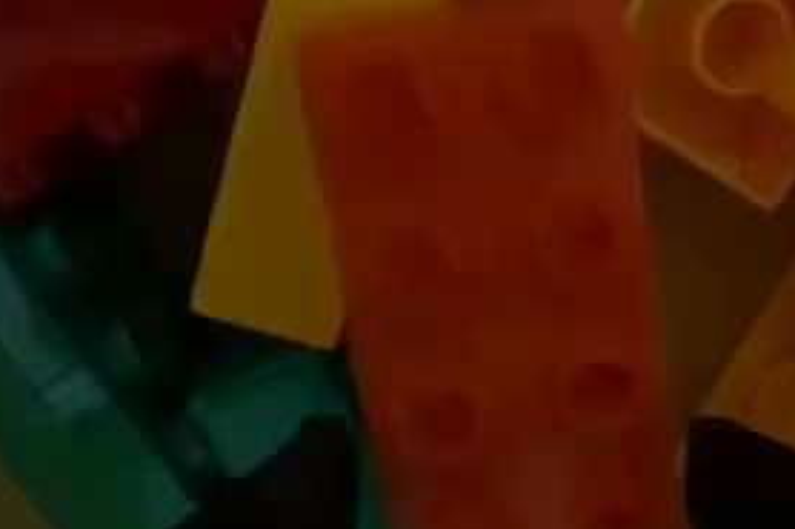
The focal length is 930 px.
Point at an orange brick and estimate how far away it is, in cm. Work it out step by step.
Location: (490, 313)
Opposite edges: (343, 321), (652, 281)
Size in pixels = √((652 - 343)² + (321 - 281)²) = 312 px
Real size ≈ 3.2 cm
Depth = focal length · real size / size in pixels = 930 · 3.2 / 312 = 9.5 cm
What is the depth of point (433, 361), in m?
0.096
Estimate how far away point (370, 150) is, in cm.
9.0
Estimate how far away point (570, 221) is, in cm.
9.2
